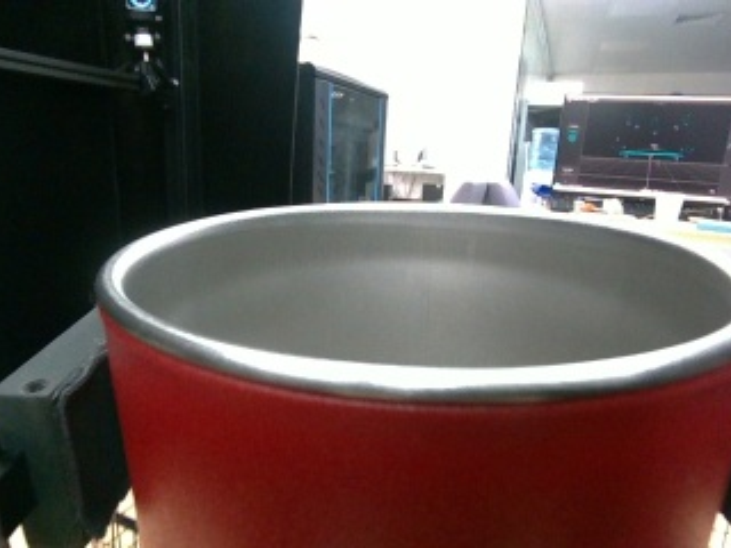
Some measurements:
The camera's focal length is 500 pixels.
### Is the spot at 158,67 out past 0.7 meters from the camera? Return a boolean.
True

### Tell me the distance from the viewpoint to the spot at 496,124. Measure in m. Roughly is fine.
4.4 meters

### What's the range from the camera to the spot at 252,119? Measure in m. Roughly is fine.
1.4 meters

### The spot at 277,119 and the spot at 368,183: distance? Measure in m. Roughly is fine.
0.6 meters

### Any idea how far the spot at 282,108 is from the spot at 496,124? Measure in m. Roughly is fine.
3.5 meters

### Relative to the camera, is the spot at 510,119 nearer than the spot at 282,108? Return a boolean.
False

